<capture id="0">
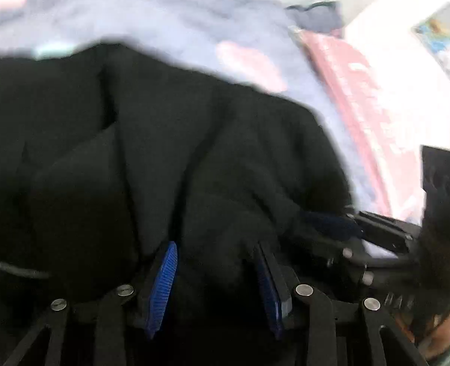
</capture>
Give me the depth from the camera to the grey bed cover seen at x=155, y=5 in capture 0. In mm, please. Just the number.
346
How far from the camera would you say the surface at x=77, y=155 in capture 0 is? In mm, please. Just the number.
151
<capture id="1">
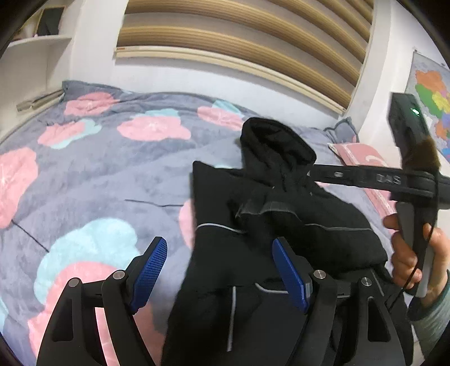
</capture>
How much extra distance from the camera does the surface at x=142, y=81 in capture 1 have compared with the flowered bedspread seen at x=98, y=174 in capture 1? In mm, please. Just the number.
390
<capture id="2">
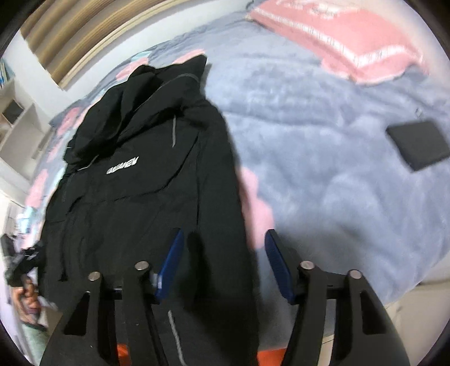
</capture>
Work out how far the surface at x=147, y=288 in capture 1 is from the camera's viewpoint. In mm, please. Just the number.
72
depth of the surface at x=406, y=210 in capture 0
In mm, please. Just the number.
567
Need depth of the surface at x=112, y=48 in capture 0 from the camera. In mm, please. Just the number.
194
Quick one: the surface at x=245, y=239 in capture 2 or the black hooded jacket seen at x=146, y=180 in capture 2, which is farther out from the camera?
black hooded jacket seen at x=146, y=180 in capture 2
